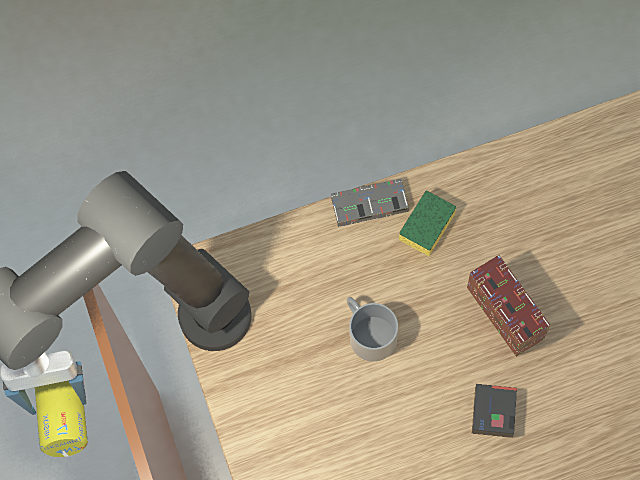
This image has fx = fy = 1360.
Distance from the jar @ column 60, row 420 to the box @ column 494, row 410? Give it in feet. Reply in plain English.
I'd say 2.5 ft.
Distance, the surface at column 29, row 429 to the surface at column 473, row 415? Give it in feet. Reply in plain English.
About 4.5 ft apart.
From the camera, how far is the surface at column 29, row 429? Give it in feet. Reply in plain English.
Around 11.0 ft.
